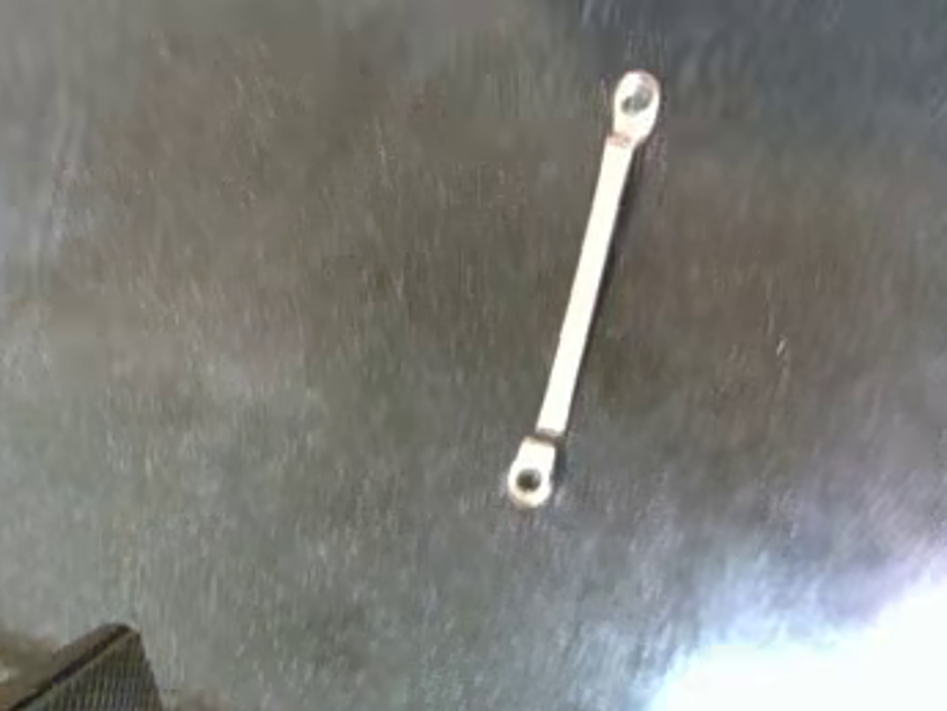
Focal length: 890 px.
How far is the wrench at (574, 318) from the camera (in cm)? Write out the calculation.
Physical size ≈ 20.7 cm
Edge pixels: (523, 505), (644, 72)
Size in the image = sqrt((644 - 523)^2 + (505 - 72)^2) = 450 px
Distance from the camera = focal length * physical size / size in the image = 890 * 20.7 / 450 = 40.9 cm
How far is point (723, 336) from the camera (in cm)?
38.4
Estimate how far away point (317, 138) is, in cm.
45.3
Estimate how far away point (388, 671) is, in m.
0.393
